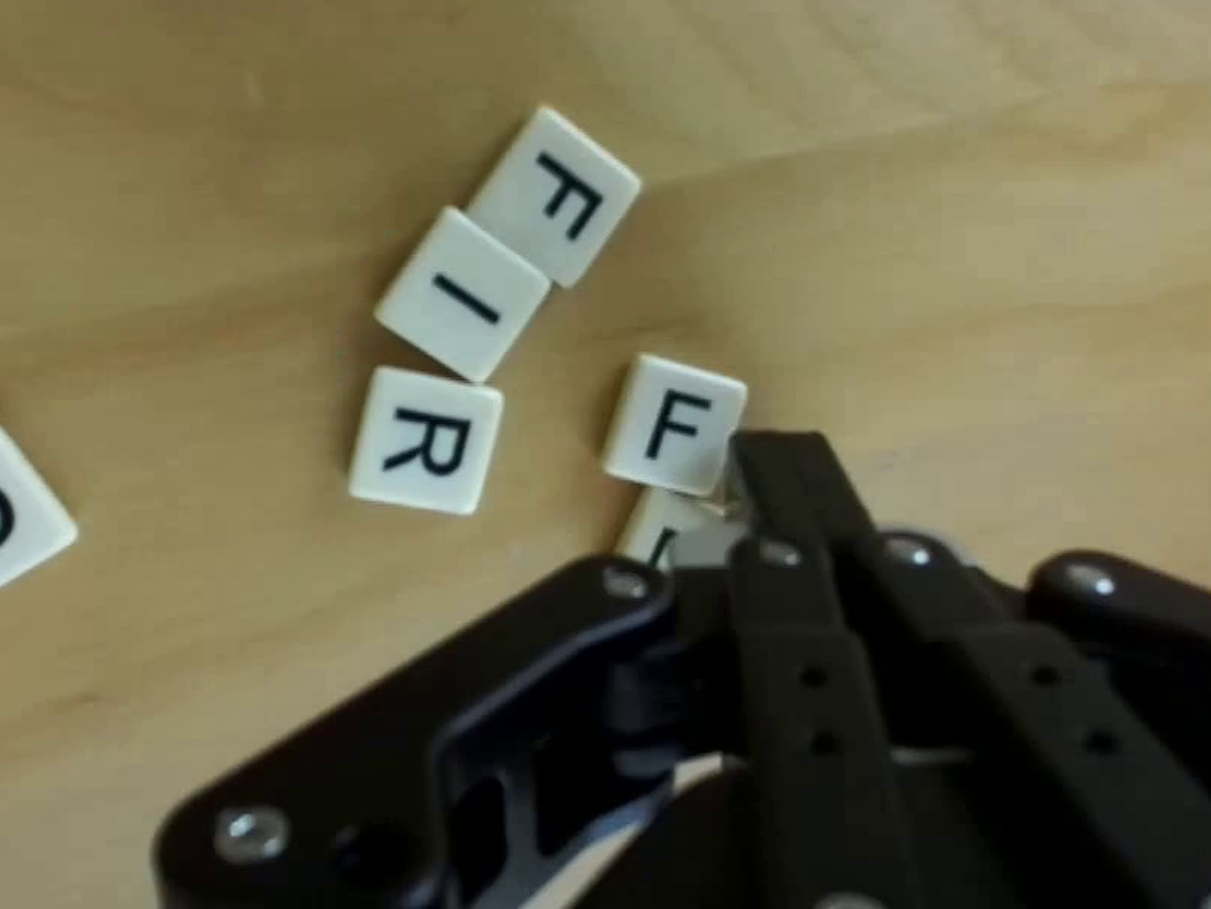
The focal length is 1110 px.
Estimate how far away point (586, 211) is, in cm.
15.6
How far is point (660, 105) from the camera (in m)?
0.16
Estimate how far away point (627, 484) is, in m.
0.17
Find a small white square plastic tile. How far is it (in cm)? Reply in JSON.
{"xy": [427, 437], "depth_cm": 15.7}
